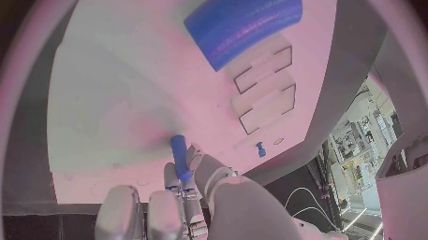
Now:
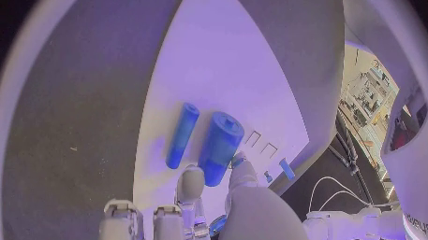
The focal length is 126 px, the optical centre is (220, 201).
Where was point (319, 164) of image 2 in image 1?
[294, 177]
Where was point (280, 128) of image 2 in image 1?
[300, 91]
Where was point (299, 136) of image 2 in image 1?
[302, 124]
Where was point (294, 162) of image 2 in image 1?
[280, 157]
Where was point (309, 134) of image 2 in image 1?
[308, 131]
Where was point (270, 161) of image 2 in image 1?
[270, 129]
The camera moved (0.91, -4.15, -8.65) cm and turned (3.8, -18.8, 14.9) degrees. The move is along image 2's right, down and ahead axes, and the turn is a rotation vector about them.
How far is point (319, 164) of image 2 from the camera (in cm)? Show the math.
Same point in image 1: (294, 177)
Lens distortion: too large to triangulate
Depth ≈ 61.4 cm
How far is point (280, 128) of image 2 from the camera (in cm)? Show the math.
Same point in image 1: (300, 91)
Lens distortion: too large to triangulate
Depth ≈ 18.3 cm
